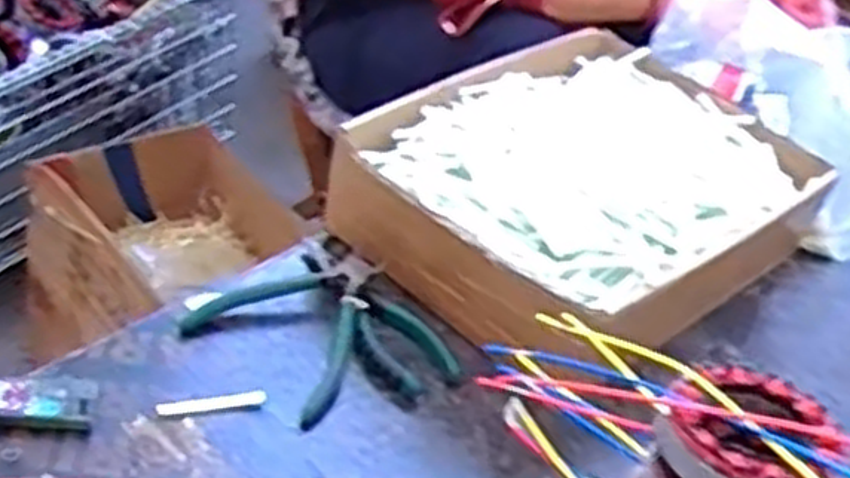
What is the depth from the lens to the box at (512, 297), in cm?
82.1
